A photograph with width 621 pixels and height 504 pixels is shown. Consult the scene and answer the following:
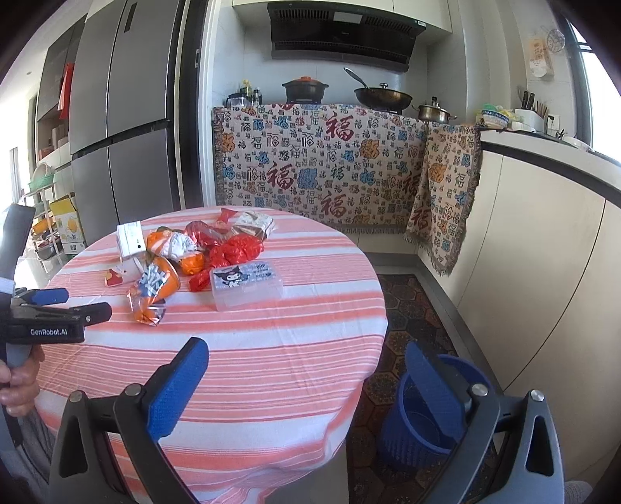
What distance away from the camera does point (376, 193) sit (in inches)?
40.00

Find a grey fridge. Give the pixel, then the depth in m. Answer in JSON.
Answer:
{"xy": [124, 128], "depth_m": 0.759}

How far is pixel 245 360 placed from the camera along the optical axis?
0.722 feet

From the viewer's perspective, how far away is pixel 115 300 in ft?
0.886

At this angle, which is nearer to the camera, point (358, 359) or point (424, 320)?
point (358, 359)

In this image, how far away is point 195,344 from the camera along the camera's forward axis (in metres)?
0.102

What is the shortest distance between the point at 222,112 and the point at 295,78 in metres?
0.722

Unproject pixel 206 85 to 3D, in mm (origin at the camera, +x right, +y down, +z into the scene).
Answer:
(-411, -752, 704)

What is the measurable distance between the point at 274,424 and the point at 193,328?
0.149 m

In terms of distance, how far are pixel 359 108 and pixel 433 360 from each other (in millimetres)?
1021

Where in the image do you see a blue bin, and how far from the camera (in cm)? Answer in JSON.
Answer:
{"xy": [423, 418], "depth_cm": 51.6}

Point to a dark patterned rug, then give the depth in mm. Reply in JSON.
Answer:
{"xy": [408, 310], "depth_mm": 976}

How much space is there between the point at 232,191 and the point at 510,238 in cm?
110.3

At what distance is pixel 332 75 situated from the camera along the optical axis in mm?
1165

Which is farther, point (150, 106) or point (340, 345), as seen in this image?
point (150, 106)

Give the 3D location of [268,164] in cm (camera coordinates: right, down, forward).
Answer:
(-16.4, -44.5, 94.8)

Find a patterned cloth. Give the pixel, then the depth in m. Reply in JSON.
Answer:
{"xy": [318, 167], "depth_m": 0.957}

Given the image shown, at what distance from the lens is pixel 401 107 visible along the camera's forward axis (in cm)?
98.7

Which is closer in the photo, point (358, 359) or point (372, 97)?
point (358, 359)

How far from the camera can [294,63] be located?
1.114m

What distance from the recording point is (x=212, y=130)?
0.855 metres
